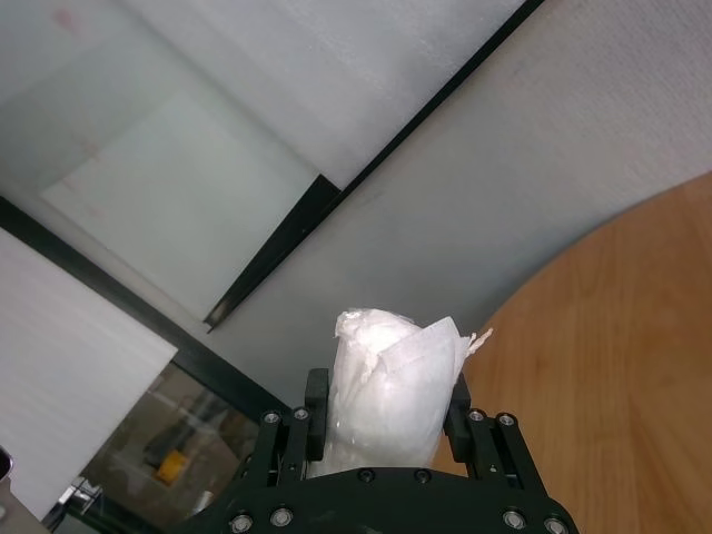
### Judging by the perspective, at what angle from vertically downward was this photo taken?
approx. 80 deg

